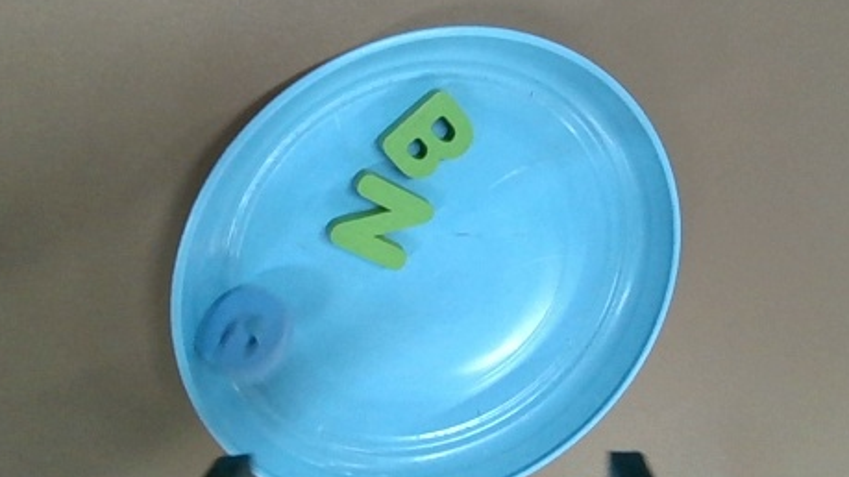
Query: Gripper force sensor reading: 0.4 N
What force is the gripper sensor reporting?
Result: The gripper force sensor is reporting 0.4 N.
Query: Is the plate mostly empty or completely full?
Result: mostly empty
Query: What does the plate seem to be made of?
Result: shiny plastic
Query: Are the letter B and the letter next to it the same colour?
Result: Yes, both letters are green.
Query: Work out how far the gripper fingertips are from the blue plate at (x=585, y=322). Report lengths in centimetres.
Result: 16.0
